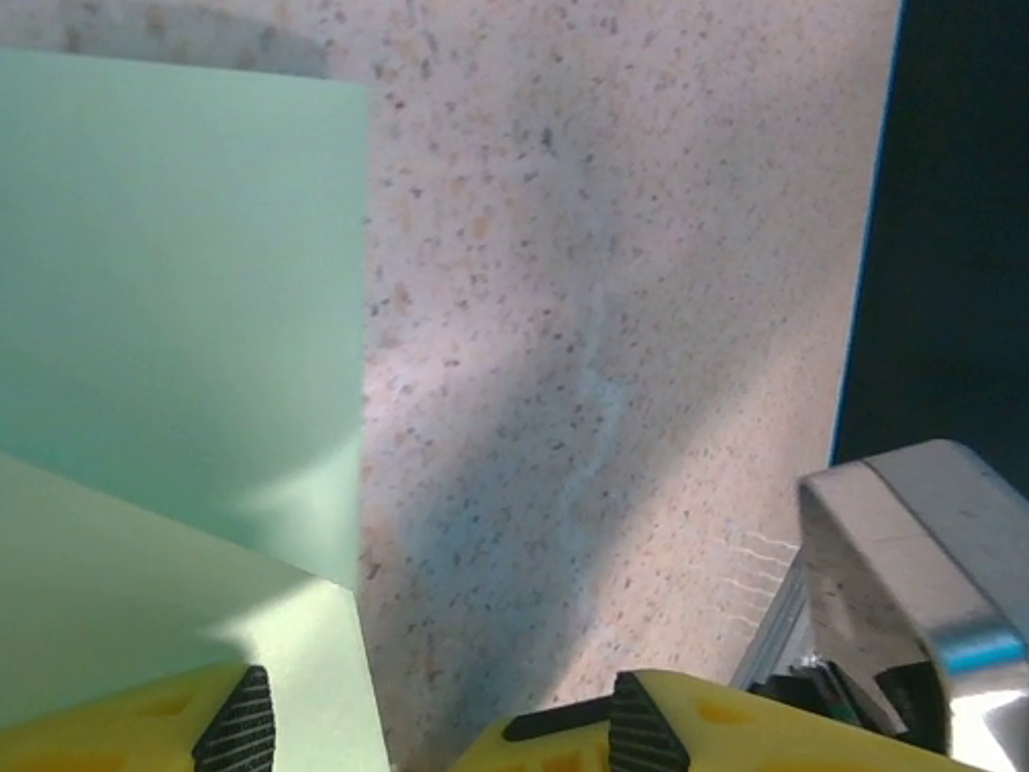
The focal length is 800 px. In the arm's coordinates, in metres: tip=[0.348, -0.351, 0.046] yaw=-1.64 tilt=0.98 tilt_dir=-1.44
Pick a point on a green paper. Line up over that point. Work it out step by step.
Green paper: pixel (88, 264)
Where the gripper would land: (309, 643)
Offset right in the picture: about -0.018 m
Offset up in the picture: about 0.051 m
Picture right, in the arm's axes = (cos(yaw), sin(yaw)) = (cos(-1.64), sin(-1.64)) = (-0.069, -0.998)
Picture up, in the arm's axes = (-sin(yaw), cos(yaw)) = (0.998, -0.069)
Move = offset right * picture right + offset up * picture up = -0.018 * (-0.069, -0.998) + 0.051 * (0.998, -0.069) = (0.052, 0.014) m
New position = tip + move = (0.348, -0.351) + (0.052, 0.014) = (0.400, -0.337) m
Length of the move = sqrt(0.052^2 + 0.014^2) = 0.054 m
Already lined up (within 0.02 m)? 0.054 >= 0.02, so no
